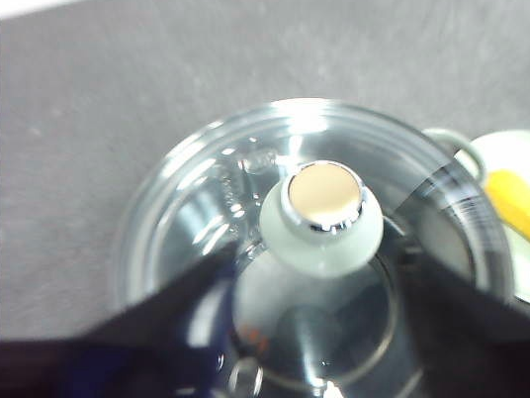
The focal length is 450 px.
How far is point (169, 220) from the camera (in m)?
0.306
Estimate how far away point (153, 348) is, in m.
0.078
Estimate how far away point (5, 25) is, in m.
0.607
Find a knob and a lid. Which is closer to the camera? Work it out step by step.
Knob: pixel (324, 215), depth ≈ 23.2 cm
Lid: pixel (193, 200), depth ≈ 32.3 cm
Comparison: 23.2 < 32.3
Closer: knob
